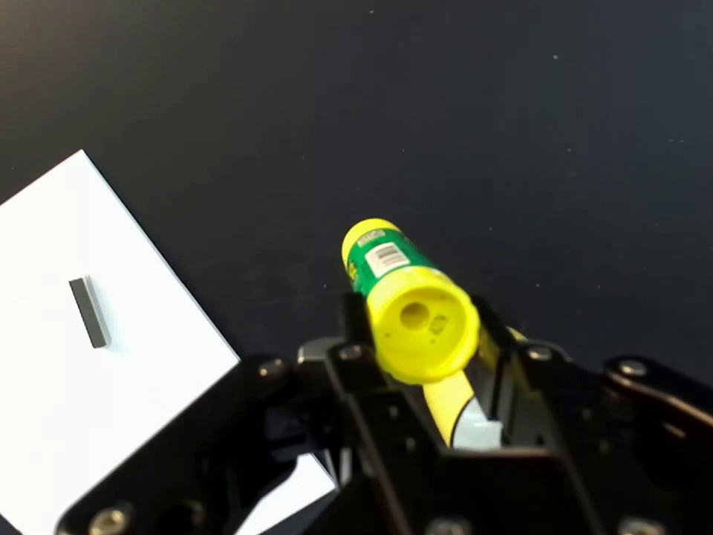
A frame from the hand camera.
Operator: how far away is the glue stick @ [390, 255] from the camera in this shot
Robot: About 18.4 cm from the camera.
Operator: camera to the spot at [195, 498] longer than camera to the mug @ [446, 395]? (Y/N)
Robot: N.
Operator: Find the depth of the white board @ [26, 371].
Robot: The camera is 36.2 cm from the white board @ [26, 371].
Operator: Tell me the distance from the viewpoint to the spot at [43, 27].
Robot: Somewhere near 31.1 cm.
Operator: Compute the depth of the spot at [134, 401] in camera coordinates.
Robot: 37.7 cm.
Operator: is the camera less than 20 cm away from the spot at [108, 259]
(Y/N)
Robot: N.
